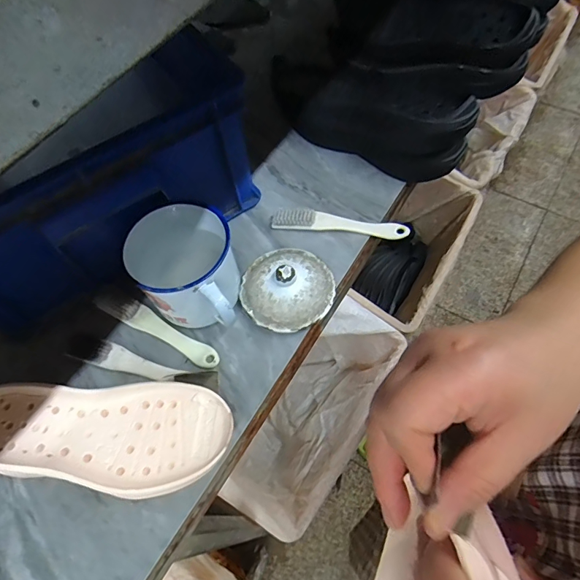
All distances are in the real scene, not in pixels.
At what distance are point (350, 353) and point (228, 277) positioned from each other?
66.2cm

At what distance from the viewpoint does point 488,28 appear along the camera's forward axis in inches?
22.09

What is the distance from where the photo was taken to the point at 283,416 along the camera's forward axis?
3.655 ft

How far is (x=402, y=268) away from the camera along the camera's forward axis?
3.986 feet

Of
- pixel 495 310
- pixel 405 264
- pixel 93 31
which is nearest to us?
pixel 93 31

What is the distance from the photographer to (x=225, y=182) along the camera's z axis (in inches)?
18.72

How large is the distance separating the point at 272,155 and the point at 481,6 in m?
0.35

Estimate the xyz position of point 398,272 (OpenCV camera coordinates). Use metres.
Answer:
(0.320, -0.051, 1.214)

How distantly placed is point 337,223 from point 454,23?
34.1 centimetres

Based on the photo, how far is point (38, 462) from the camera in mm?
370

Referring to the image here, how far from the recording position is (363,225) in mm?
499

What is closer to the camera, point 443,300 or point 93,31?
point 93,31

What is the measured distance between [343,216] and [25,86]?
1.477 feet

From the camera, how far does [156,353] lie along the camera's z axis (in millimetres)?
444

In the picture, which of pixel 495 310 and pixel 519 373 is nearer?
pixel 519 373

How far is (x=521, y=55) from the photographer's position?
0.56 meters

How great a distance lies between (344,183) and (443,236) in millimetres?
746

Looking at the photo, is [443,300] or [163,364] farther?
[443,300]

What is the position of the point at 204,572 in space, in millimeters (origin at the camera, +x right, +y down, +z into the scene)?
(-150, 493, 717)

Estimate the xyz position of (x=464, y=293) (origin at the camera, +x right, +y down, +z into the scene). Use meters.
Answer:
(0.635, 0.012, 1.493)

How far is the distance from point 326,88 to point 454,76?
0.18 meters

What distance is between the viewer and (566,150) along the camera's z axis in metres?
1.81

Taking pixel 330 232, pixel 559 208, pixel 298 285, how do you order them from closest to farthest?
pixel 298 285
pixel 330 232
pixel 559 208
